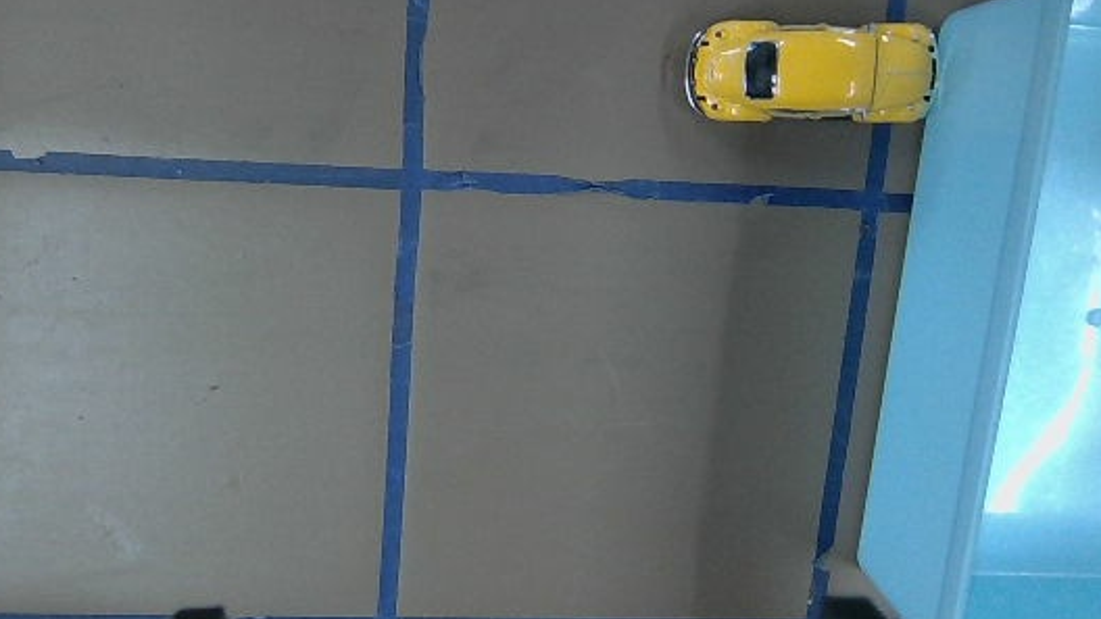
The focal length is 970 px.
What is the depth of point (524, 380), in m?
0.503
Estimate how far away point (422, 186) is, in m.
0.481
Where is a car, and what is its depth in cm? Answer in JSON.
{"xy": [753, 71], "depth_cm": 45.2}
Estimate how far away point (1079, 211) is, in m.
0.508
